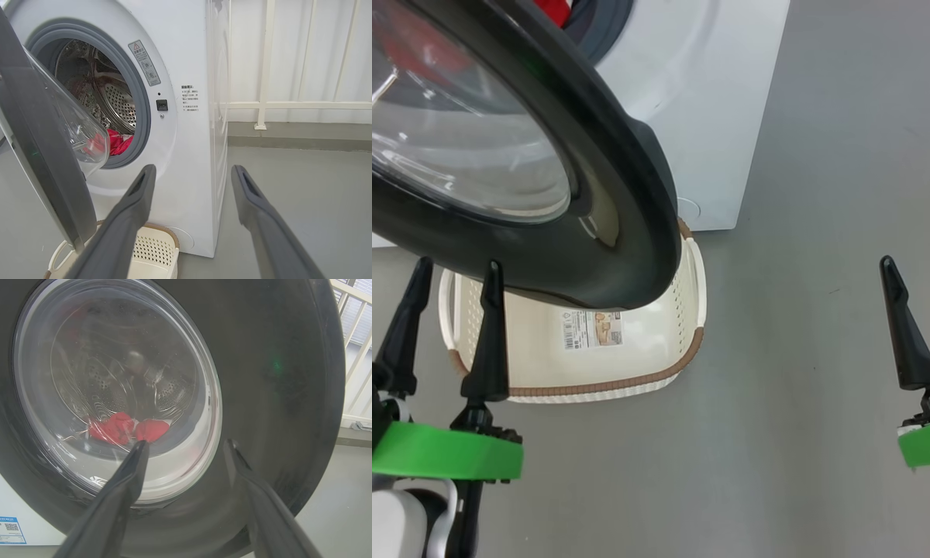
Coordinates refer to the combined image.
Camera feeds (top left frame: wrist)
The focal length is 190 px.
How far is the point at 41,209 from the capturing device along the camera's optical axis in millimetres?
791

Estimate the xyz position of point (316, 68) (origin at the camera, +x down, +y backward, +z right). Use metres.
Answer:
(-0.374, -0.965, 0.681)

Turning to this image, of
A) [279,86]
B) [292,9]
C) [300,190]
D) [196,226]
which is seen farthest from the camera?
[279,86]

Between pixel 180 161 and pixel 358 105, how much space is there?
3.644ft

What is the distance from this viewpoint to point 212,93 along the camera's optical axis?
1.136 feet

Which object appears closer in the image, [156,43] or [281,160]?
[156,43]

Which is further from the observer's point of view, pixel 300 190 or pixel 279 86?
pixel 279 86

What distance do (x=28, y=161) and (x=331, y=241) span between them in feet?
2.416

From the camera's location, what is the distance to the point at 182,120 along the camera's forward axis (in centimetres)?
35.3

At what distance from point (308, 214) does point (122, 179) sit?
2.028ft

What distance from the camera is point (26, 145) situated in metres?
0.166

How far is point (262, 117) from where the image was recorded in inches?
42.39

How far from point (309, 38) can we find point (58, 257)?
1278 mm

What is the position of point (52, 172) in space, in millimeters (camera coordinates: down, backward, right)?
(31, -177, -127)

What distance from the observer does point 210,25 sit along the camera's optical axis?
291 millimetres

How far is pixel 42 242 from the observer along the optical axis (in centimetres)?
64.3

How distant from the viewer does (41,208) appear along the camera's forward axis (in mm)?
796
